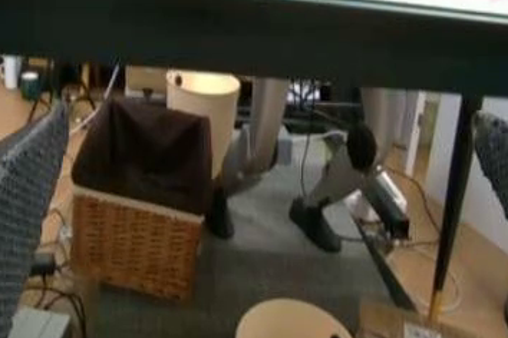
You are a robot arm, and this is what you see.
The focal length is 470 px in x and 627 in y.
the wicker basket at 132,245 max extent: 1 ft.
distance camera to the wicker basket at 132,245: 4 ft.
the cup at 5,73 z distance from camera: 8 ft.
